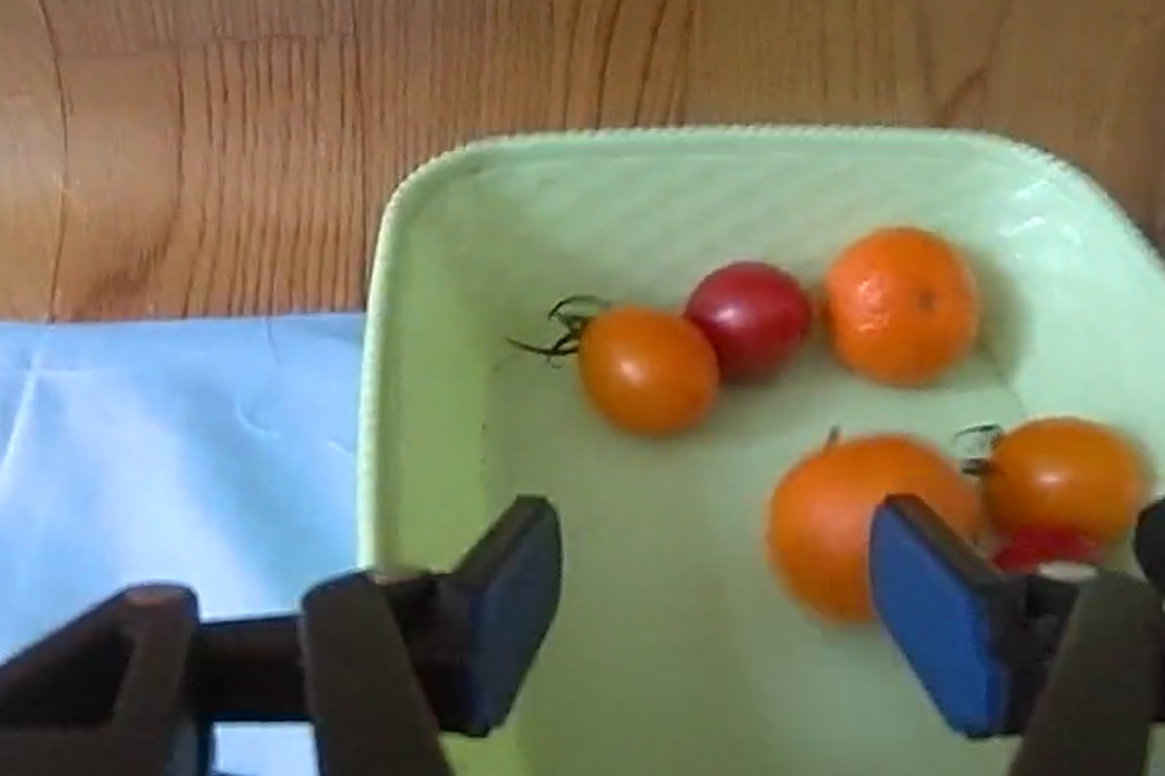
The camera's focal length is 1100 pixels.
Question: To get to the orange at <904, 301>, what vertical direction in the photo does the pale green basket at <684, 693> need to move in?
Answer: up

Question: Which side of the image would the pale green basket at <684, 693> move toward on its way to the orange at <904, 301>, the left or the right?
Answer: right

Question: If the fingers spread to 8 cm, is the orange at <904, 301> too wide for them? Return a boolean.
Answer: False

